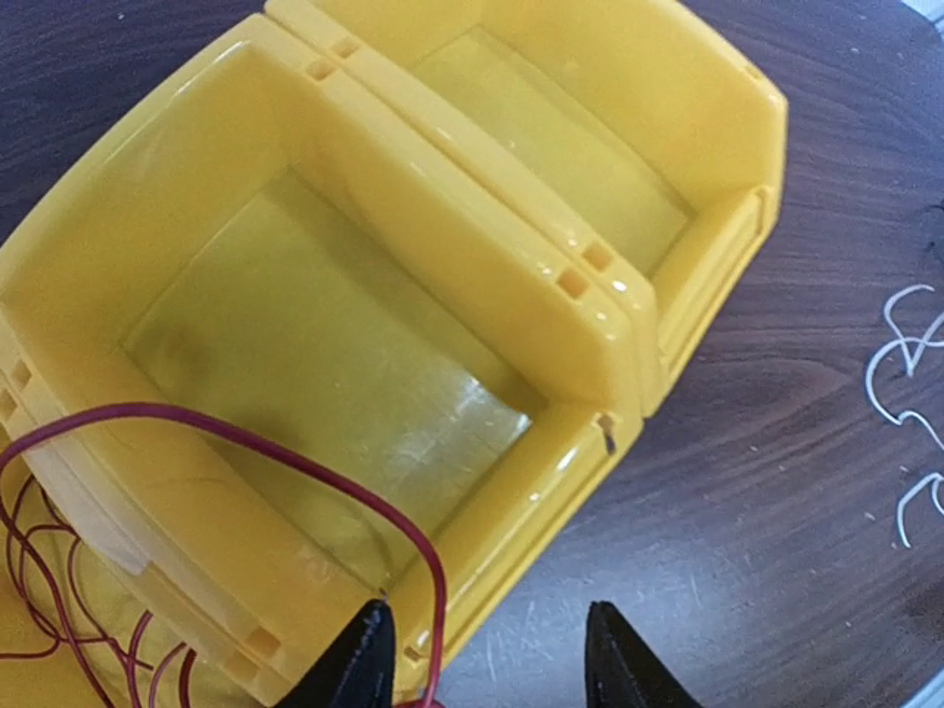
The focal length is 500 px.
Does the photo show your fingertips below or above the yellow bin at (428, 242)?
The fingertips appear below the yellow bin at (428, 242) in the photo.
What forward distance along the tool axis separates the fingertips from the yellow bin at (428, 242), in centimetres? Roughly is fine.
Projected onto the approach axis, the distance from the fingertips to the yellow bin at (428, 242) comes to 9 centimetres.
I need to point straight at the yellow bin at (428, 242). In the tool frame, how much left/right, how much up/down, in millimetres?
To line the gripper up with the yellow bin at (428, 242) in its own frame, it should move 19 millimetres left and 61 millimetres up.
